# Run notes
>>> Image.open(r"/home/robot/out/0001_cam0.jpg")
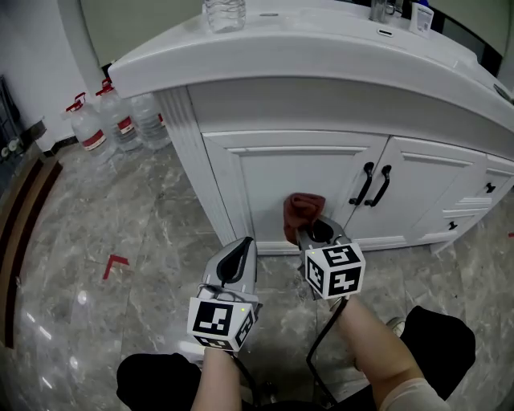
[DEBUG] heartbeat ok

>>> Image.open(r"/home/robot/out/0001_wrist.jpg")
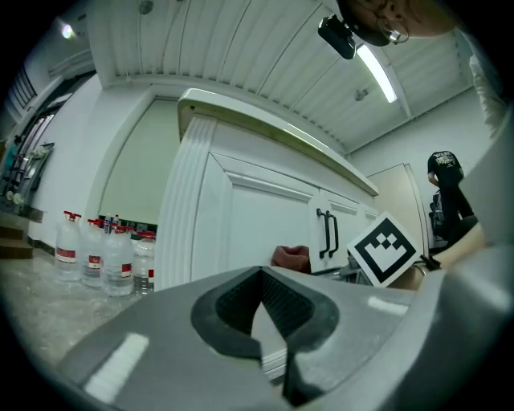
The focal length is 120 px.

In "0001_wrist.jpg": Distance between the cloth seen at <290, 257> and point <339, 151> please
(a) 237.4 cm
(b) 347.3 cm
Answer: (b) 347.3 cm
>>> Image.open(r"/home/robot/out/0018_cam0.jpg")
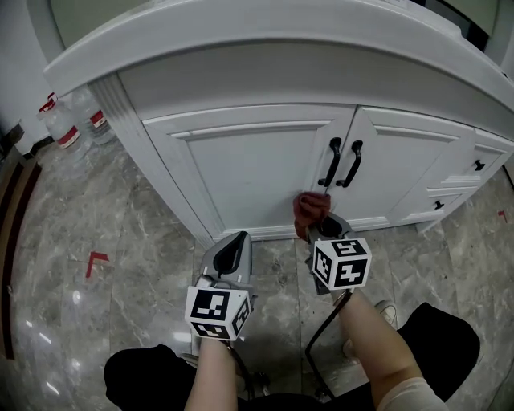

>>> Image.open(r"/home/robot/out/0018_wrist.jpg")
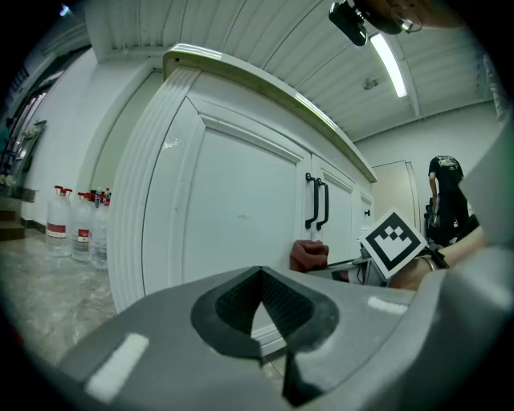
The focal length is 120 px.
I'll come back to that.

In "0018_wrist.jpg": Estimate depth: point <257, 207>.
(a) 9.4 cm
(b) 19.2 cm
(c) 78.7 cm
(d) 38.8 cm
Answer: (b) 19.2 cm
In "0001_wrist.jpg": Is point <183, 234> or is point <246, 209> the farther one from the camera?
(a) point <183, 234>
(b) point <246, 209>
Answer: (b) point <246, 209>
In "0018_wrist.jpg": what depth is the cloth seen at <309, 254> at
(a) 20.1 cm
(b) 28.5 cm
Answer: (a) 20.1 cm
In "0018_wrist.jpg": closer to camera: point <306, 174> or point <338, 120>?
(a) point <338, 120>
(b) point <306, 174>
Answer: (b) point <306, 174>
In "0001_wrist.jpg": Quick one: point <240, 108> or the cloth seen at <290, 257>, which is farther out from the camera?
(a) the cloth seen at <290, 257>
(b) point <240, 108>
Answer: (b) point <240, 108>
